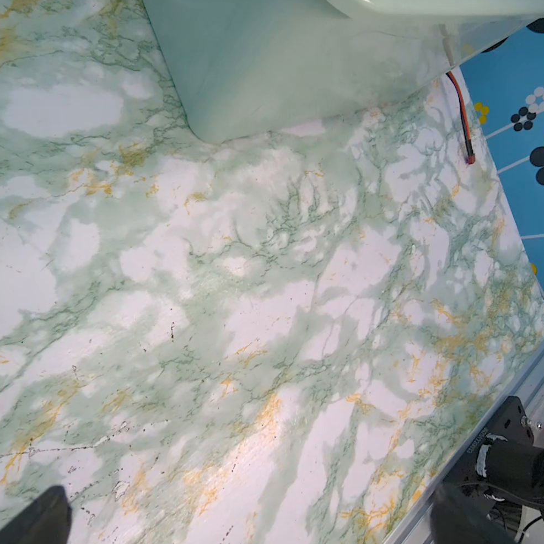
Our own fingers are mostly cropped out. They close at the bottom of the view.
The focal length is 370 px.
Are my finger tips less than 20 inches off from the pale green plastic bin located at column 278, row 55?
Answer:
Yes.
